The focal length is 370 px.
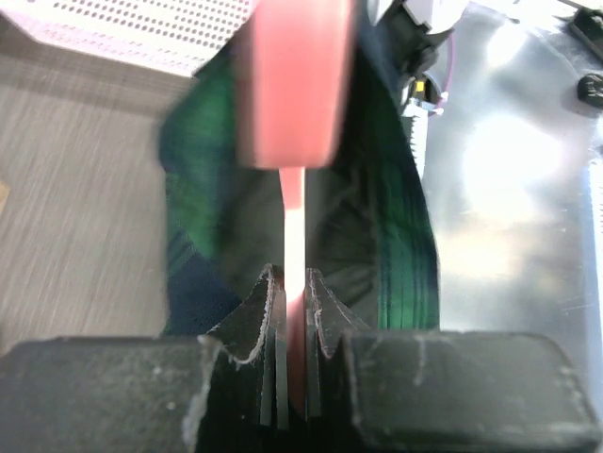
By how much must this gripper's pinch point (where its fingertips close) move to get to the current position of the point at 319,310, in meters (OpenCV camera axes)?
(0.008, 0.003, -0.054)

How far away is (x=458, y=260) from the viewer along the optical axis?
55.2 cm

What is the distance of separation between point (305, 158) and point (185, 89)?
48.9 centimetres

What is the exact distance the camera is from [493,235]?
57.9 centimetres

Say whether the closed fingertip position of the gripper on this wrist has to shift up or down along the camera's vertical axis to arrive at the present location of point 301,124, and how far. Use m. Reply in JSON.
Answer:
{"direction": "up", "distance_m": 0.042}

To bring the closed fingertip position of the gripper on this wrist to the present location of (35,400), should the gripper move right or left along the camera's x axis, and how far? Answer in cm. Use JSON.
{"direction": "left", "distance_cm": 1.9}

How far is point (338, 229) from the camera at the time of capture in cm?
27.3

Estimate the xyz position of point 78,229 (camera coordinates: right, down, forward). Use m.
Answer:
(-0.266, 0.001, 0.436)

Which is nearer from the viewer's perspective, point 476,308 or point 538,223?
point 476,308

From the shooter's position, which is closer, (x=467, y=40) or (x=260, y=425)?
(x=260, y=425)

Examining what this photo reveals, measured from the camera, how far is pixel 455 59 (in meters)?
0.66

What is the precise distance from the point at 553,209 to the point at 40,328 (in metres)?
0.76

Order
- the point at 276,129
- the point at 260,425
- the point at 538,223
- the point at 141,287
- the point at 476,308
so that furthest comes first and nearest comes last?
the point at 538,223 > the point at 476,308 > the point at 141,287 > the point at 276,129 > the point at 260,425

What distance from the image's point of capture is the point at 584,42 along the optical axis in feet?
2.46

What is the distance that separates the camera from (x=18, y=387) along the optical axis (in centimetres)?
3.1

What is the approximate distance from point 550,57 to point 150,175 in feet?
2.56

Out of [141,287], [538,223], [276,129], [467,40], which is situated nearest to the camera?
[276,129]

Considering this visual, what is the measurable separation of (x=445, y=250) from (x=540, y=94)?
0.40 m

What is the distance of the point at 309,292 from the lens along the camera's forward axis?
114 mm

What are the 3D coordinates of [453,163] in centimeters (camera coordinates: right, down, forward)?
(24.5, -10.5, 59.7)

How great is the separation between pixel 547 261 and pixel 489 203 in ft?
0.44

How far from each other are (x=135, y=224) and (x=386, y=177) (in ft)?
1.08

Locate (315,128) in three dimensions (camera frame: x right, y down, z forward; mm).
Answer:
(3, -23, 86)

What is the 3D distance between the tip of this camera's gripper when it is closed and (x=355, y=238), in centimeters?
13.1

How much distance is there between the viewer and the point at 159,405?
0.03 meters

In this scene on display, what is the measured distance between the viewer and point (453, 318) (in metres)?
0.52
